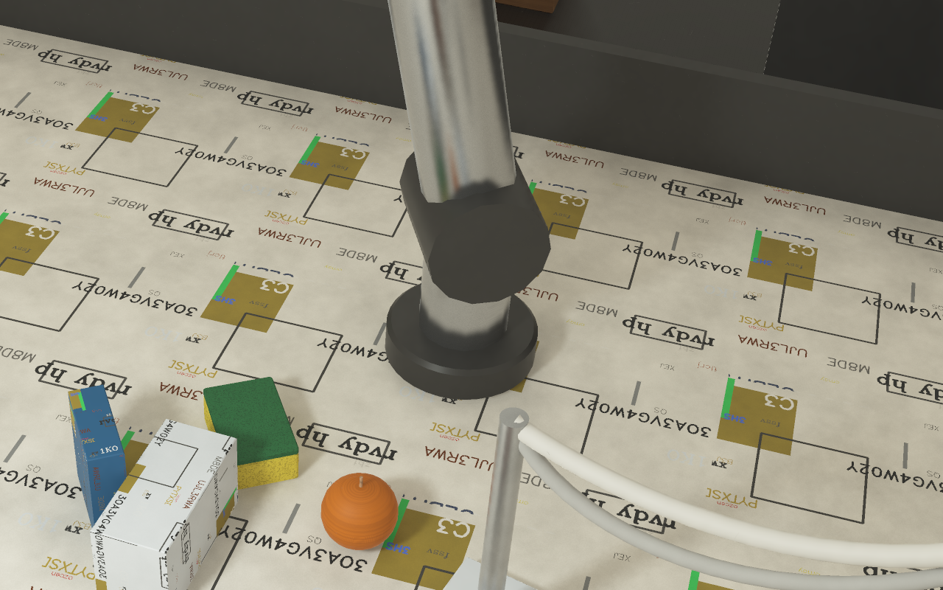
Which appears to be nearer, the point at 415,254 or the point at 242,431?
the point at 242,431

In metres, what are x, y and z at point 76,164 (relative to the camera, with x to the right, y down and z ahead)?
(-0.400, -0.132, 1.545)

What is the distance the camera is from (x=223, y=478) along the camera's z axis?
45.51 inches

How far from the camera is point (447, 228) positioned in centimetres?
120.5

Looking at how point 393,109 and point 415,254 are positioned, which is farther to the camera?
point 393,109

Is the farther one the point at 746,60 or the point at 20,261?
the point at 746,60

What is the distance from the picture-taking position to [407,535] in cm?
119.5

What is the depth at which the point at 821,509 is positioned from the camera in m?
1.252

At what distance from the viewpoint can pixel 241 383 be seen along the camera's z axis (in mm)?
1264

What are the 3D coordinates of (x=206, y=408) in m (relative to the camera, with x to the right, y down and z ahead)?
(-0.218, 0.094, 1.253)

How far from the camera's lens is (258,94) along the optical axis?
1.675m

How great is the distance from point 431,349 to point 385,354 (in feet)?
0.199

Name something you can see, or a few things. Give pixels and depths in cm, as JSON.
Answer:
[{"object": "sponge", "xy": [254, 430], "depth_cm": 122.3}]

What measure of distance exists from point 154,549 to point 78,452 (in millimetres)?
135

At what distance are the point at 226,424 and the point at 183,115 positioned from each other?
20.25 inches

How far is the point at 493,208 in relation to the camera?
120.3 cm

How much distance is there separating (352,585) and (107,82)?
75.2 centimetres

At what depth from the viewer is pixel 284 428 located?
4.025 ft
